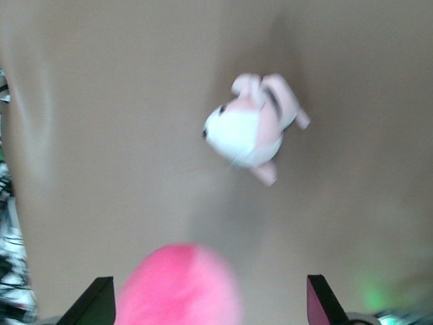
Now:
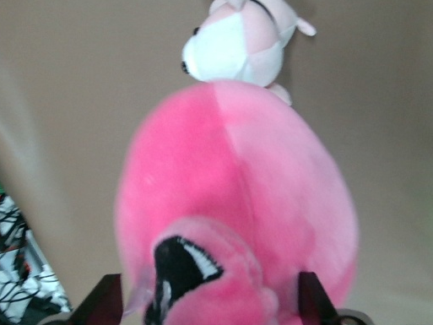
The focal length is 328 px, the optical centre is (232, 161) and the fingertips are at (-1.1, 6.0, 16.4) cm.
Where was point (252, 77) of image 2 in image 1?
[253, 160]
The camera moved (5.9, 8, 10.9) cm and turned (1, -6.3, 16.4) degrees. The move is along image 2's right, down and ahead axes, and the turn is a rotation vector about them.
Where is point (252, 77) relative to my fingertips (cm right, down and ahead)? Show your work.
Match in image 1: (253, 160)
Lens distortion: small
With the camera's turn undone = (253, 160) rotated by (-1, 6.3, -16.4) degrees = (289, 155)
Parallax in y = 155 − 77 = 78 px
Pixels from centre = 155 − 161 = -6 px
Depth = (focal length × move down − pixels from centre × move ahead) ÷ parallax = (328 × 8 − (-6) × 10.9) ÷ 78 = (2624 − (-65.4)) ÷ 78 = 2689.4 ÷ 78 = 34.5 cm
Right of the camera = (x − centre x) × depth ÷ focal length = (252 − 232) × 34.5 ÷ 328 = 2.1 cm
Down from the camera = (y − centre y) × depth ÷ focal length = (77 − 161) × 34.5 ÷ 328 = -8.8 cm
From the fingertips = (right, down, depth) − fingertips = (2.1, -8.8, 34.5) − (-1.1, 6.0, 16.4) = (3.2, -14.8, 18.1) cm
Between the fingers? no
